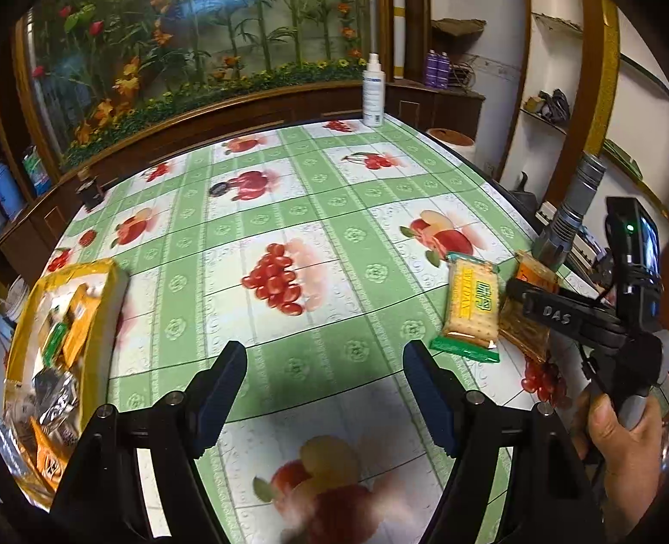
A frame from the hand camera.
> Is the desk @ <294, 199> less than 10 in out from the lens? Reply YES or NO.
NO.
> Estimate how far the desk @ <294, 199> lies from point <317, 188> in the physical scene.
Roughly 1.5 in.
> Camera-to-point <171, 417> range?
Roughly 2.4 in.
